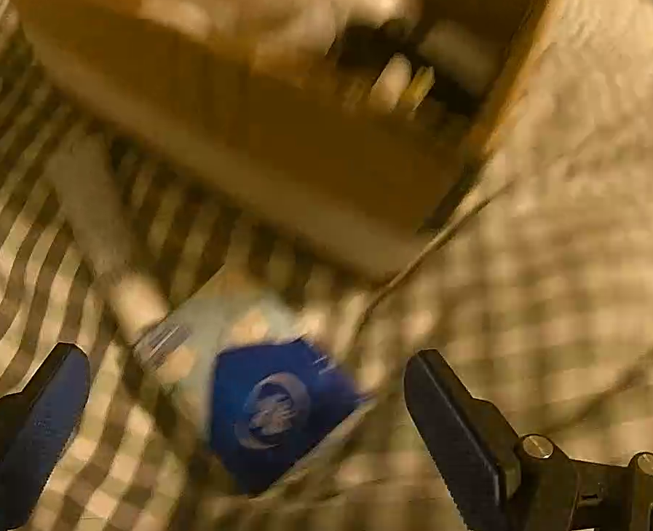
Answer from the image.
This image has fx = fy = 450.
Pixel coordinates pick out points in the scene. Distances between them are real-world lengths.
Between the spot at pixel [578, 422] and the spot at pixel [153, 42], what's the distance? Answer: 172 millimeters
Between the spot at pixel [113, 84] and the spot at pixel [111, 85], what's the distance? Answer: 4 millimeters
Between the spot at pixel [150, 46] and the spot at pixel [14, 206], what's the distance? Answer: 124 millimeters
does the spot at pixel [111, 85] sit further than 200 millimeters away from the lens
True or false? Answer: false
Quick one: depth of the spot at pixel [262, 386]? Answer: 140 millimeters
